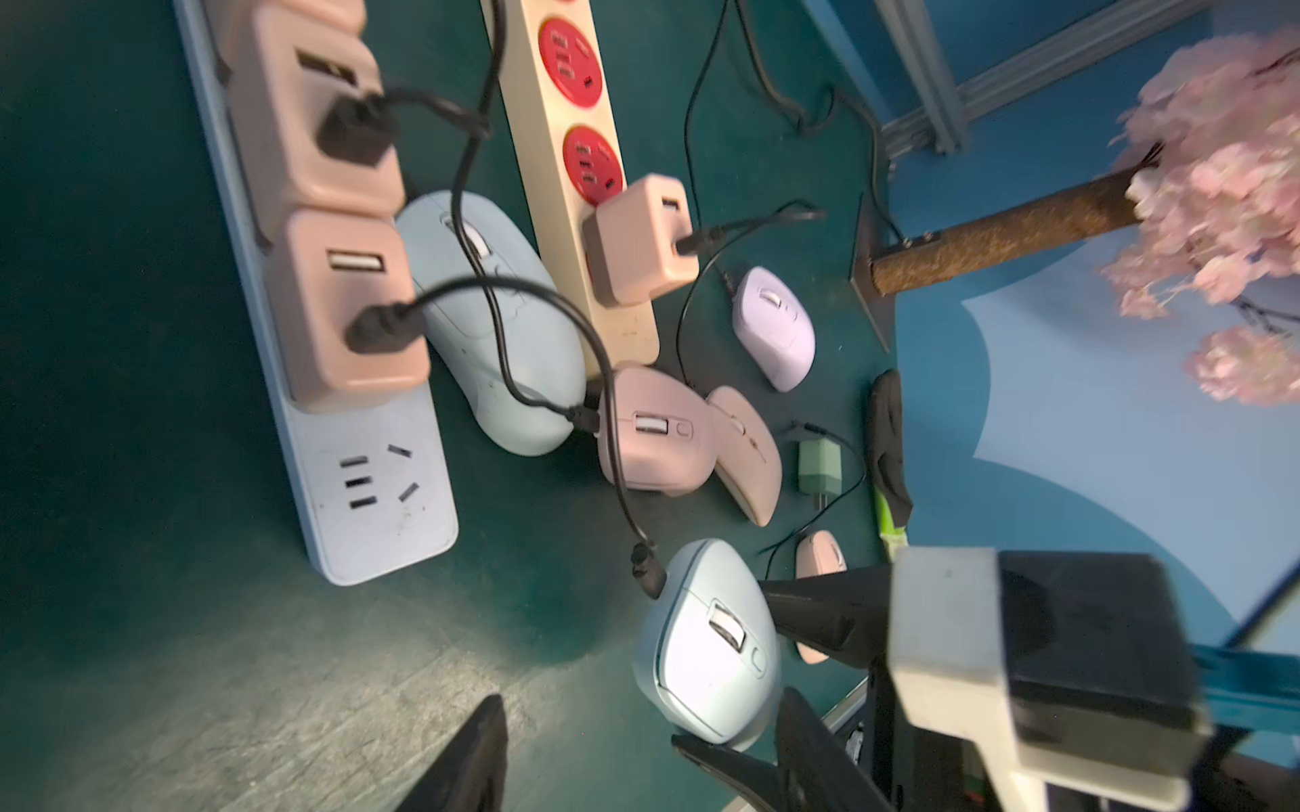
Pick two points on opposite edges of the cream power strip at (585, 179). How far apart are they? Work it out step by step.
Actual span: about 5.0 cm
Opposite edges: (525, 192), (623, 172)
Span in pixels = sqrt((623 - 525)^2 + (192 - 172)^2) = 100 px
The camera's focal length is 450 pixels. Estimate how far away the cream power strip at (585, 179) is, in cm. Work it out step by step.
Distance = focal length * actual span / span in pixels = 450 * 5.0 / 100 = 22.5 cm
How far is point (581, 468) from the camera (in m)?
0.242
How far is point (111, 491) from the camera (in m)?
0.126
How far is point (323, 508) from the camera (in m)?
0.139
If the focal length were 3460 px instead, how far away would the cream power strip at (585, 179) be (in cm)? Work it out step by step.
Distance = focal length * actual span / span in pixels = 3460 * 5.0 / 100 = 173.0 cm
